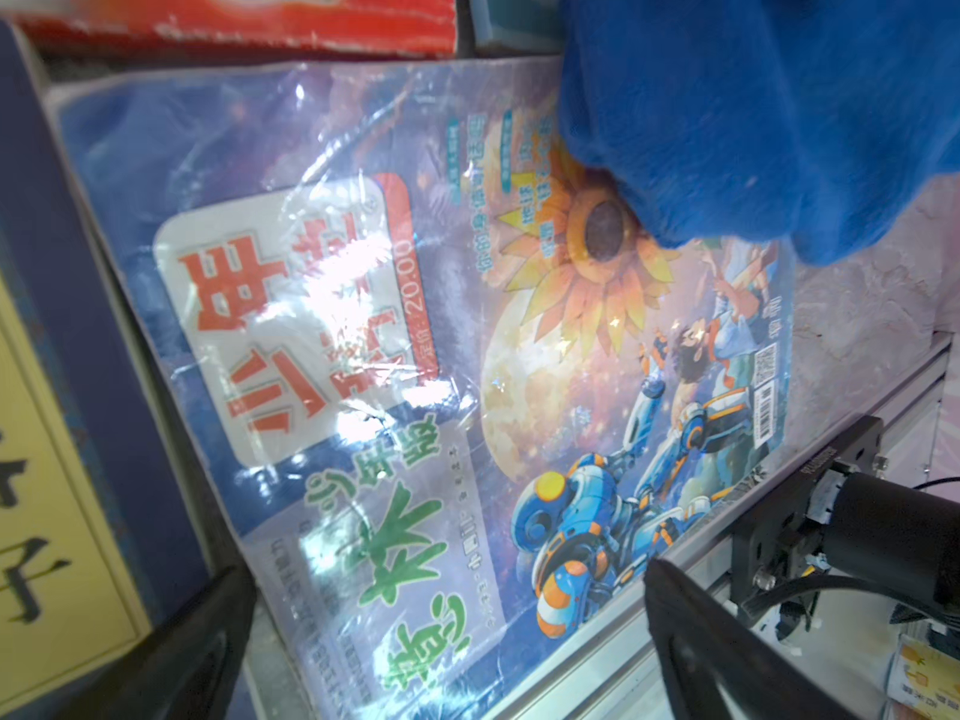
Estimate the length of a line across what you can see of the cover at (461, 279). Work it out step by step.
Real size ~ 20.2 cm
Opposite edges: (365, 65), (606, 603)
Size in the image = sqrt((606 - 365)**2 + (603 - 65)**2) = 590 px
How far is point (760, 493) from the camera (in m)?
0.250
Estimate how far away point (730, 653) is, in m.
0.067
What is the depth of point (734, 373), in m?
0.194
